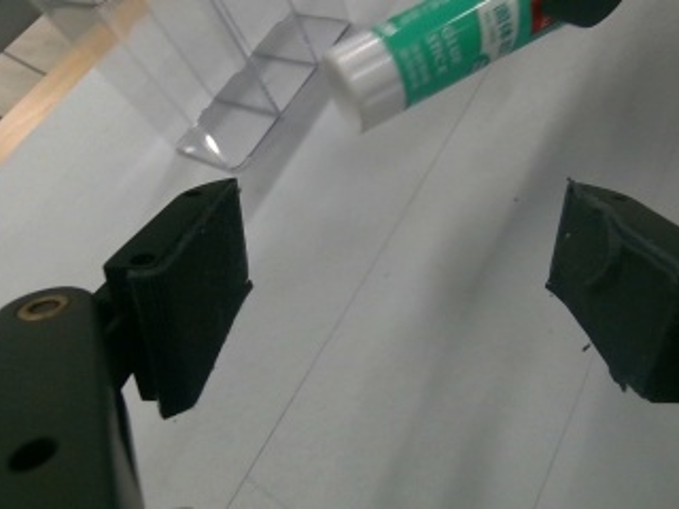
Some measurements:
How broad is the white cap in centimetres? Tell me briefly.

Just about 1.9 cm.

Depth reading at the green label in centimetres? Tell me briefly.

Looks like 12.4 cm.

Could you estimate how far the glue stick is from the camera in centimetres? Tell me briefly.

12.2 cm.

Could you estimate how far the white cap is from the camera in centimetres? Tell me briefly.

Looks like 12.0 cm.

